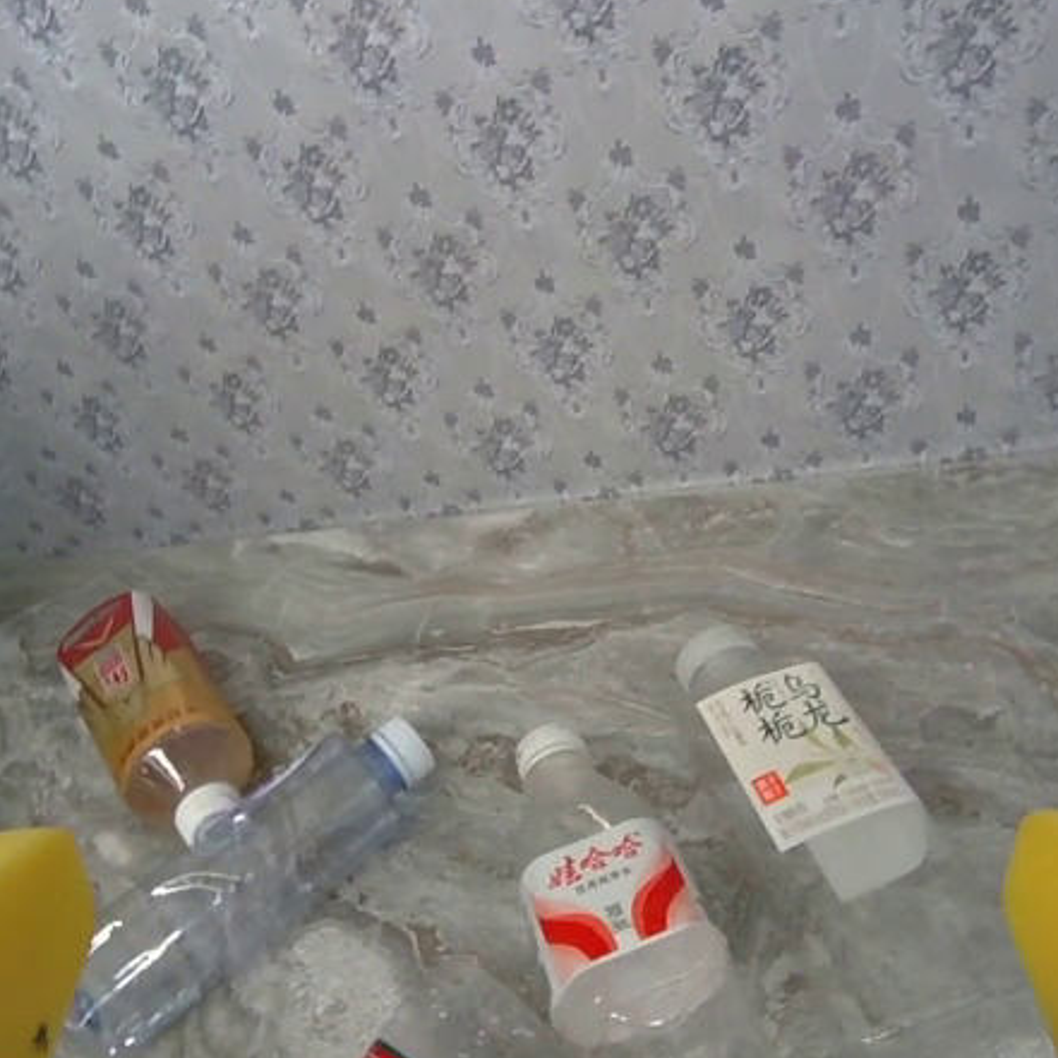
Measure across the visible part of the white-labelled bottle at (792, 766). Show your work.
Actual size ~ 12.8 cm
Opposite edges: (696, 638), (882, 886)
Size in the image = sqrt((882 - 696)**2 + (886 - 638)**2) = 310 px
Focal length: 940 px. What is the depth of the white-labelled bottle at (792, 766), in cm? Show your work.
Distance = focal length * actual size / size in the image = 940 * 12.8 / 310 = 38.8 cm
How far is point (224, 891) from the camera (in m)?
0.409
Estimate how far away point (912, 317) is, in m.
0.530
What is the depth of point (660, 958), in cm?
31.5
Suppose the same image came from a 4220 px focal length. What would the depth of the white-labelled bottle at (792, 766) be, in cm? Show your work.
Distance = focal length * actual size / size in the image = 4220 * 12.8 / 310 = 174.2 cm
